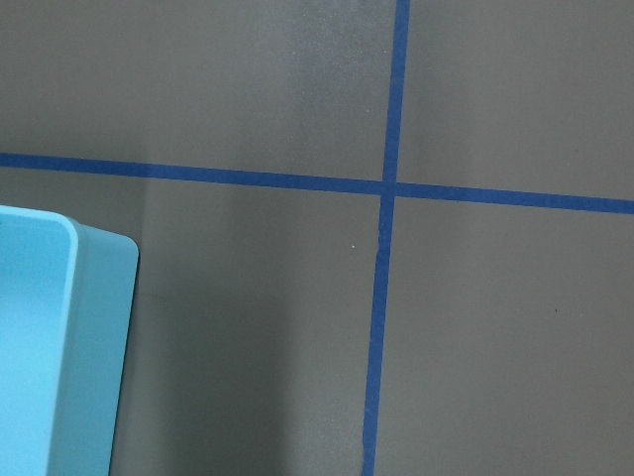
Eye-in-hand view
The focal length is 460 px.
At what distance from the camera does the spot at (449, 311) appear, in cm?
33 centimetres.
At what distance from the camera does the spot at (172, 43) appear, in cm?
34 centimetres.
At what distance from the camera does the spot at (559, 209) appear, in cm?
33 centimetres.
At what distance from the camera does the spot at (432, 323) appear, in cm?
33 centimetres.
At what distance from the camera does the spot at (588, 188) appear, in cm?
33 centimetres.
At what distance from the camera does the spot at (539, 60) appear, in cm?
33 centimetres.
